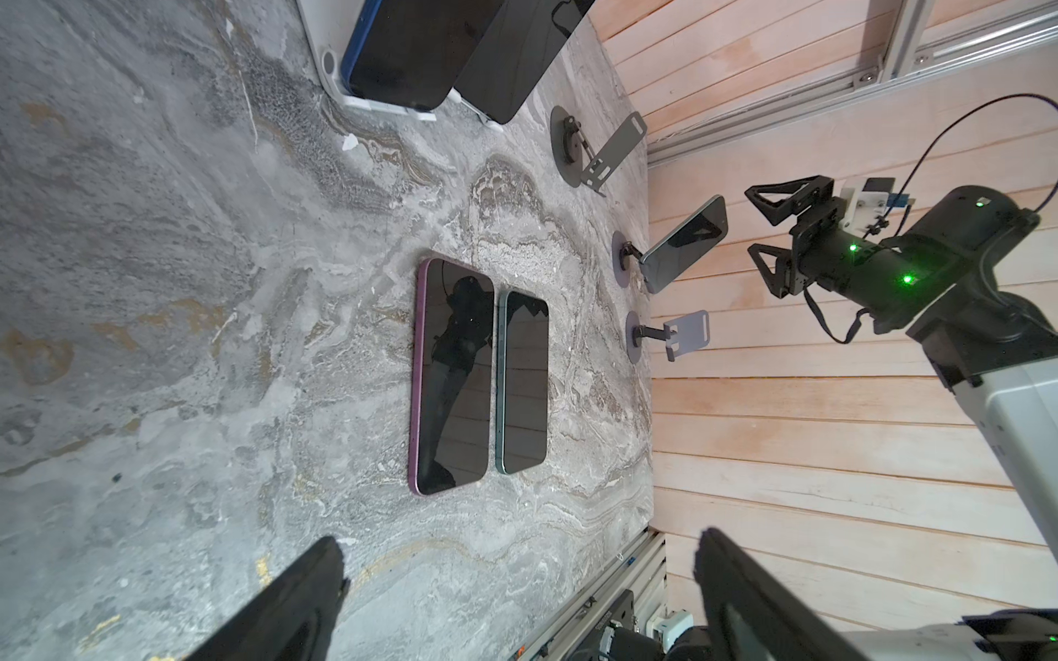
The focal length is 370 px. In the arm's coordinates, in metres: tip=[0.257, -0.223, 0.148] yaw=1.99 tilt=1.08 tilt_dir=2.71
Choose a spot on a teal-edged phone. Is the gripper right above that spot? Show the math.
Teal-edged phone: pixel (523, 315)
Where the gripper would land: (270, 489)
Error right in the image: about 0.190 m
Error up in the image: about 0.109 m
Image right, in the arm's axes = (cos(yaw), sin(yaw)) = (cos(1.99), sin(1.99)) = (-0.407, 0.913)
Image up, in the arm's axes = (-sin(yaw), cos(yaw)) = (-0.913, -0.407)
Move = error right * image right + error up * image up = 0.190 * (-0.407, 0.913) + 0.109 * (-0.913, -0.407) = (-0.177, 0.129) m
Goal = tip + move = (0.257, -0.223) + (-0.177, 0.129) = (0.080, -0.094) m
Distance to move = sqrt((-0.177)^2 + 0.129^2) = 0.219 m
Lined up (within 0.02 m)? 0.219 >= 0.02, so no
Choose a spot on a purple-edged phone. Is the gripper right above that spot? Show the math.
Purple-edged phone: pixel (457, 294)
Where the gripper would land: (270, 489)
Error right in the image: about 0.105 m
Error up in the image: about 0.108 m
Image right, in the arm's axes = (cos(yaw), sin(yaw)) = (cos(1.99), sin(1.99)) = (-0.407, 0.913)
Image up, in the arm's axes = (-sin(yaw), cos(yaw)) = (-0.913, -0.407)
Move = error right * image right + error up * image up = 0.105 * (-0.407, 0.913) + 0.108 * (-0.913, -0.407) = (-0.141, 0.052) m
Goal = tip + move = (0.257, -0.223) + (-0.141, 0.052) = (0.116, -0.171) m
Distance to move = sqrt((-0.141)^2 + 0.052^2) = 0.150 m
Lined up (within 0.02 m)? 0.150 >= 0.02, so no
